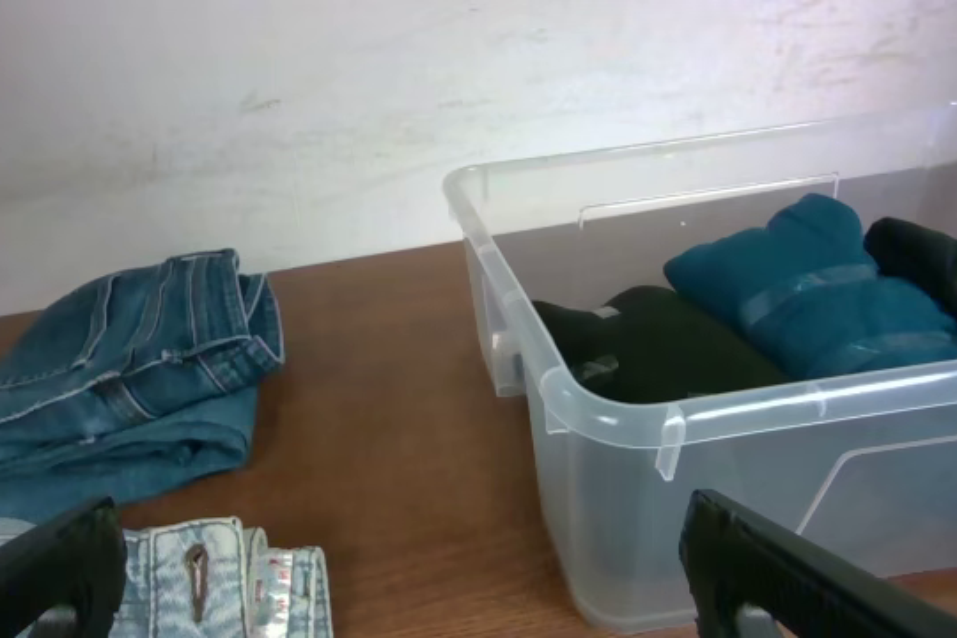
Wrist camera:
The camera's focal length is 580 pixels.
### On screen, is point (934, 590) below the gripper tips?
Yes

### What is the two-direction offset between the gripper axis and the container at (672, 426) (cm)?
Right: 7.7 cm, down: 2.8 cm

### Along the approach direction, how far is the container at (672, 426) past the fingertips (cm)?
6.4 cm

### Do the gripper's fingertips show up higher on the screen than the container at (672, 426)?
No

